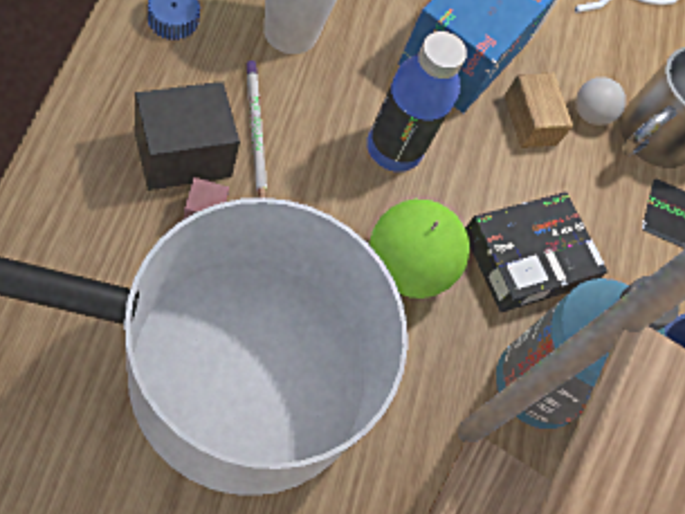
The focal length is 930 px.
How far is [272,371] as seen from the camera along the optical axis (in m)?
0.640

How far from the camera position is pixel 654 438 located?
429 millimetres

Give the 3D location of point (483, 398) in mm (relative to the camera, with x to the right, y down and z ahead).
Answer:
(99, 100, 670)

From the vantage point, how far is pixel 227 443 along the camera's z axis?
61.3 centimetres

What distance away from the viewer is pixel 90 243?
653 millimetres

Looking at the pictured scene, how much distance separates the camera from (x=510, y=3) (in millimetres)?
733

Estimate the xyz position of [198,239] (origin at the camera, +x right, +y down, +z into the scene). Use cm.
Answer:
(-9.5, -1.2, 60.5)

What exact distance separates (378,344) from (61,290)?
21.0 centimetres

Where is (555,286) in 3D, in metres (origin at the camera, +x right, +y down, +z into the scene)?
(0.155, 0.021, 0.689)

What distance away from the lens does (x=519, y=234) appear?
2.299ft

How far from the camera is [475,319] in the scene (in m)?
0.694

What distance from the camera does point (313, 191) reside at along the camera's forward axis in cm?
70.9

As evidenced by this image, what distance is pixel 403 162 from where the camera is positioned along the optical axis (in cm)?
72.0
